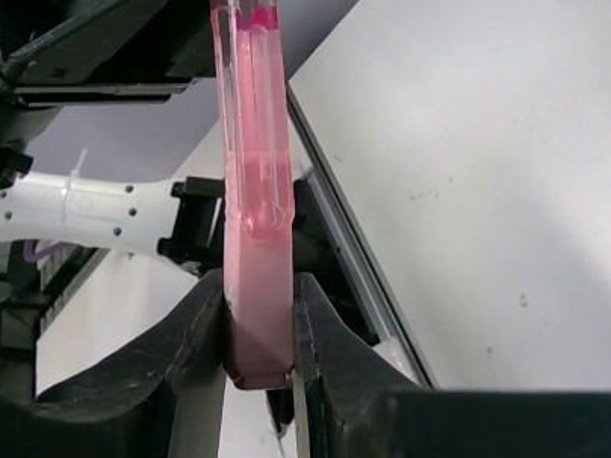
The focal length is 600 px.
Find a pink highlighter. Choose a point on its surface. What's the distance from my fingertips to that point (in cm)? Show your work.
Where the fingertips would meet: pixel (260, 285), depth ≈ 14.9 cm
Pink highlighter: pixel (259, 269), depth ≈ 11.9 cm
Ahead = object depth - fingertip depth = 11.9 - 14.9 = -3.0 cm
Right of the fingertips ≈ 0.1 cm
Down from the fingertips ≈ -0.7 cm
Distance = √(ahead² + right² + down²) = √((-3.0)² + 0.1² + (-0.7)²) = 3.1 cm
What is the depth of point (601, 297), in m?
0.355
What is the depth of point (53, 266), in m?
1.044
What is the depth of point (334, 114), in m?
0.606
